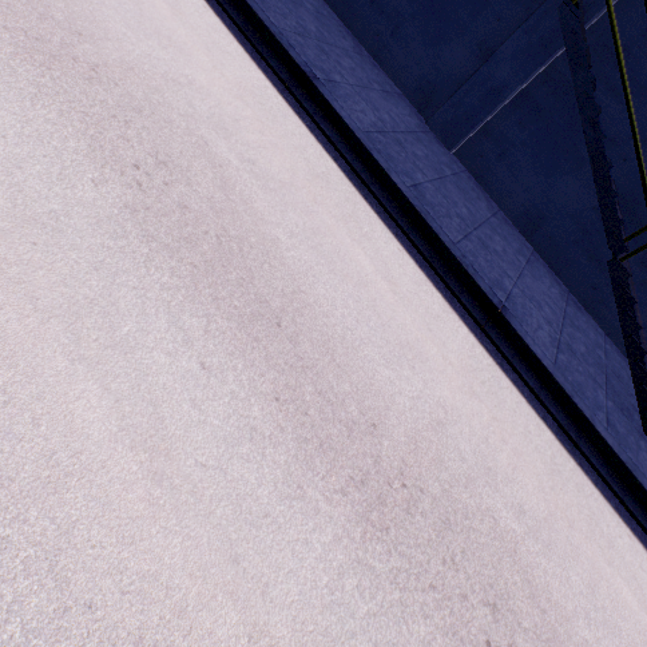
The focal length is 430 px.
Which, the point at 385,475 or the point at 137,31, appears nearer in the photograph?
the point at 385,475

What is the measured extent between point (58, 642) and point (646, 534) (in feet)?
24.7

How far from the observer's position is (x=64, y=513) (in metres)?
2.26

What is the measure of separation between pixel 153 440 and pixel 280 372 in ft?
3.99

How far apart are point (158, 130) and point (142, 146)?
0.39 m

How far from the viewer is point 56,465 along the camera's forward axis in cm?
234

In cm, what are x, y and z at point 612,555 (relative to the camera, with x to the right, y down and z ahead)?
(357, 284, 562)

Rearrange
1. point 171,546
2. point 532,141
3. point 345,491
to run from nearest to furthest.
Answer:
point 171,546
point 345,491
point 532,141

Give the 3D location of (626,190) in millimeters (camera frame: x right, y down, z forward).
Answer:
(6336, -2815, 8946)

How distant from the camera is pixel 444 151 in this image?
32.6ft

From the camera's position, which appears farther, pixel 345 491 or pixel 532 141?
pixel 532 141

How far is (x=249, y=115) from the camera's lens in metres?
5.57

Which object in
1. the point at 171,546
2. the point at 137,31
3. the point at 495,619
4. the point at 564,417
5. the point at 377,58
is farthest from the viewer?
the point at 377,58

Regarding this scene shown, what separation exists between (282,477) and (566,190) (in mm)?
9427

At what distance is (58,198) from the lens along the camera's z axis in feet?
10.2

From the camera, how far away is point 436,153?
9.43m

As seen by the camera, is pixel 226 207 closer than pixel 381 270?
Yes

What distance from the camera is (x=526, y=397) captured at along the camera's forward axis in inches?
252

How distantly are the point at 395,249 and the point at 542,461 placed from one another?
11.1 feet

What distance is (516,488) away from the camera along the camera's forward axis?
5033 millimetres

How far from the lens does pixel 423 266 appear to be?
21.4 ft

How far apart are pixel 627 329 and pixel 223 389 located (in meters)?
7.44

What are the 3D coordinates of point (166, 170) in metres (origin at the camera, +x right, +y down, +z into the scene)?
(-1.53, -1.50, 4.02)
